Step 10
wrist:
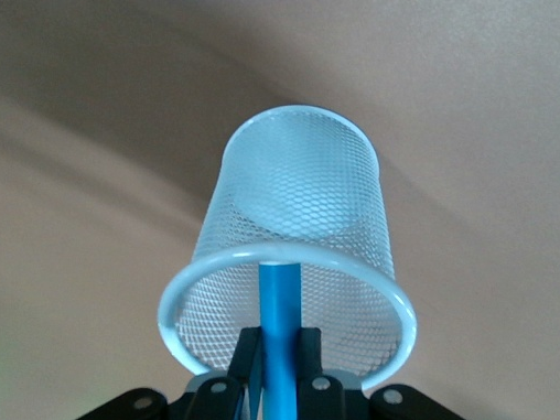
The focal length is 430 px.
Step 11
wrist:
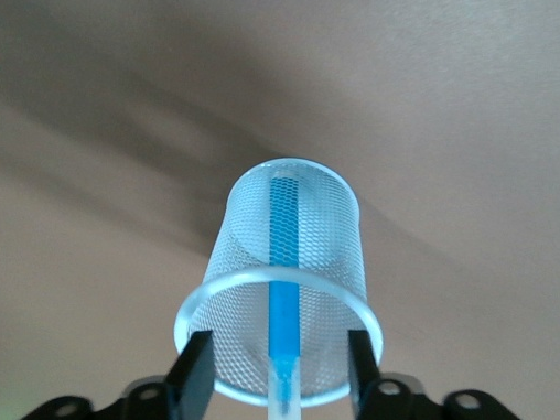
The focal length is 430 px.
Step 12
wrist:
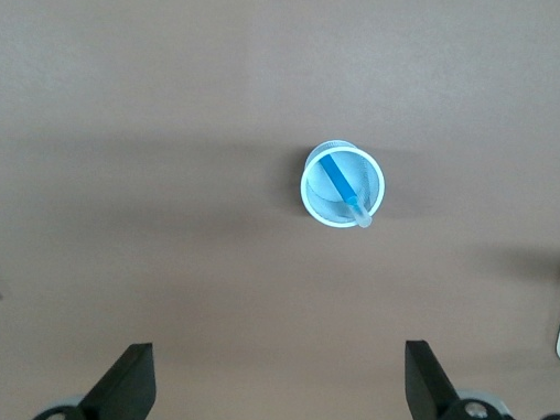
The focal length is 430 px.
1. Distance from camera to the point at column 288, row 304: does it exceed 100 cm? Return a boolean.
false
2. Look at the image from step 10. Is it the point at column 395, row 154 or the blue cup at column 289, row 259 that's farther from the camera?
point at column 395, row 154
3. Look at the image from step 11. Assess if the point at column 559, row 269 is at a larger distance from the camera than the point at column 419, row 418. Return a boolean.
true
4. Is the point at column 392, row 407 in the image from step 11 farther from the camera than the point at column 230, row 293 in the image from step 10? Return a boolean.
false
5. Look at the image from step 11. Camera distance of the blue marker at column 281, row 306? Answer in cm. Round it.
21
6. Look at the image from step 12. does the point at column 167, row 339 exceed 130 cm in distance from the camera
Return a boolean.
false
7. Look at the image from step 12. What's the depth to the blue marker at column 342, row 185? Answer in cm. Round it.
49
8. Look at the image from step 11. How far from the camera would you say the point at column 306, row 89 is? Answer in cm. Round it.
22
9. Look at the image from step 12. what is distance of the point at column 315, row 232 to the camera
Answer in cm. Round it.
57
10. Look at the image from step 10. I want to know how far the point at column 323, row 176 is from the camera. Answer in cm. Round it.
15
